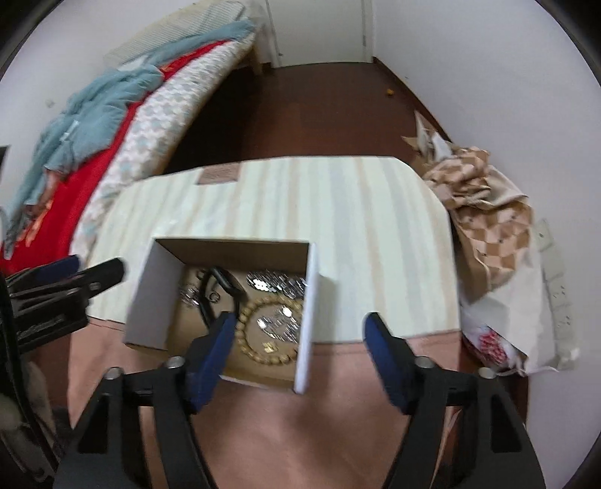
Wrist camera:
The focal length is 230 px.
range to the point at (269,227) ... 29 centimeters
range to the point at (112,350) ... 24 centimeters
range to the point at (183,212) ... 32 centimeters
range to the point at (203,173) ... 36 centimeters
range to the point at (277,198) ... 31 centimeters
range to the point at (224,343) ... 10 centimeters
